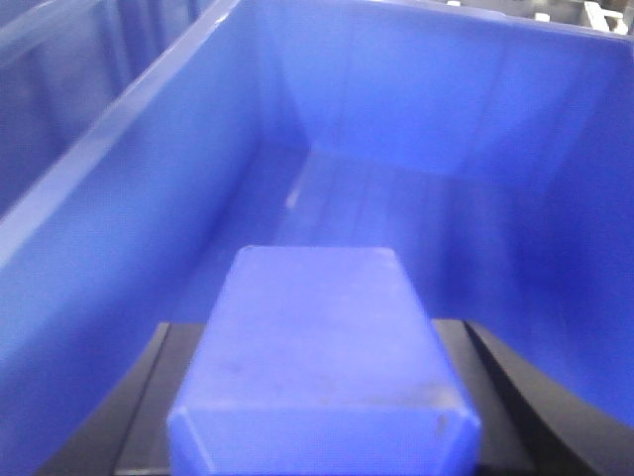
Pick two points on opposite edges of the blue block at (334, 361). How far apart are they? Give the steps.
Physical size: about 4.0 cm
Edges: (192, 361), (448, 361)
Apparent size = 448 - 192 = 256 px
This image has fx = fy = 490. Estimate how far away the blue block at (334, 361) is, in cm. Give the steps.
Distance from the camera = focal length * physical size / apparent size = 490 * 4.0 / 256 = 7.7 cm
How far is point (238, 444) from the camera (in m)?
0.07
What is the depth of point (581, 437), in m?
0.07
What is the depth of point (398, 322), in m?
0.09
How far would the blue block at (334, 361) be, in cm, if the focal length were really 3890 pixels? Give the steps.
Distance from the camera = focal length * physical size / apparent size = 3890 * 4.0 / 256 = 60.8 cm
